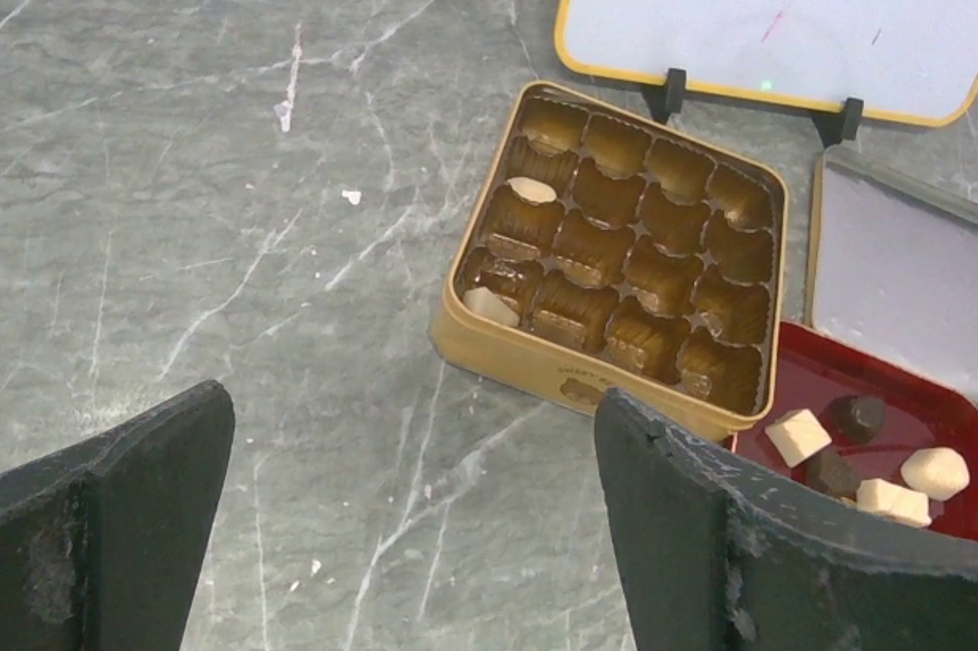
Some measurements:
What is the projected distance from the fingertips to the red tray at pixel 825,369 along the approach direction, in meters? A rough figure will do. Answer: 0.17m
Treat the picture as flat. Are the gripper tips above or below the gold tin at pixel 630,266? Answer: below
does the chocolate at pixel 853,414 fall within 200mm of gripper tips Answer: no
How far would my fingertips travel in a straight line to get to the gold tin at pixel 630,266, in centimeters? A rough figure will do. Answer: 28cm
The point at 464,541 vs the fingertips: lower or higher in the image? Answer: lower
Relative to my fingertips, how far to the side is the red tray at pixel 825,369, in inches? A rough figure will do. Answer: 10in to the right
